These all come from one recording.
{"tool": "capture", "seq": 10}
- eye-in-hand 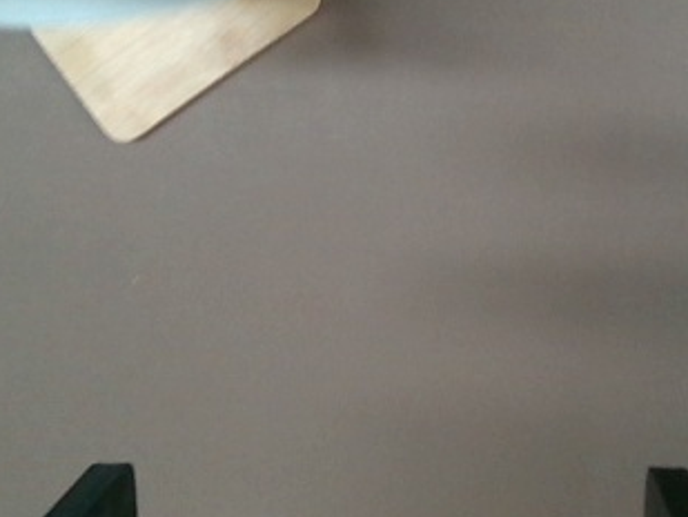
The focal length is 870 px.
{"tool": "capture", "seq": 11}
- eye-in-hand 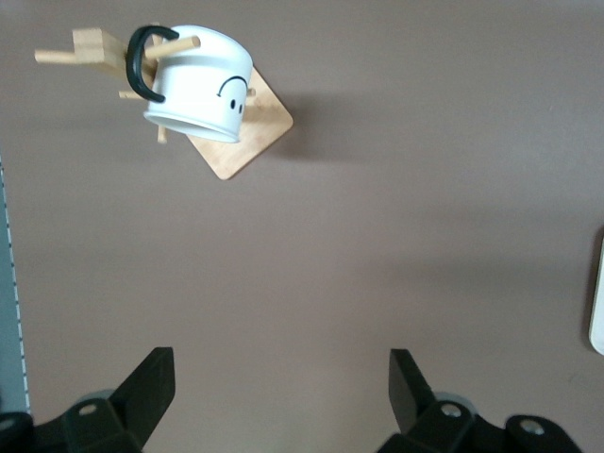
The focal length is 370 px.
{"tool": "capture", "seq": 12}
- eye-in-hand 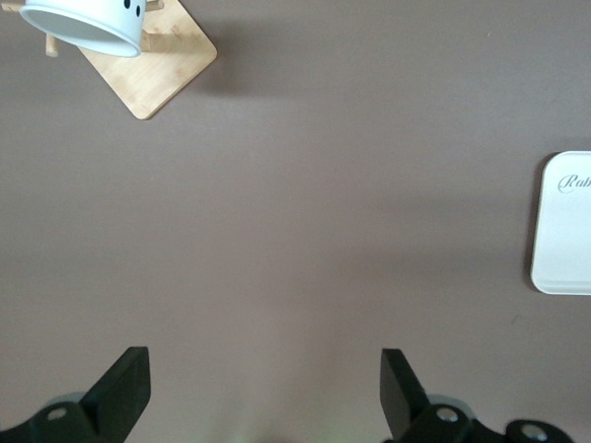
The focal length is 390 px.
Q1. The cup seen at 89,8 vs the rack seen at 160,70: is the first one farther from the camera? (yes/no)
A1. no

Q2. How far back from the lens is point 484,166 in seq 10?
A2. 0.542 meters

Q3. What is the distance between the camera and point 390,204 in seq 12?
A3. 0.611 meters

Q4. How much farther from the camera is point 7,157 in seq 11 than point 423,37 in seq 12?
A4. 0.125 meters

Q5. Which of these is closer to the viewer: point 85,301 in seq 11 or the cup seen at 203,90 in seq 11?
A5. the cup seen at 203,90 in seq 11

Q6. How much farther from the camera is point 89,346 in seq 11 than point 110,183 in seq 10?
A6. 0.155 meters

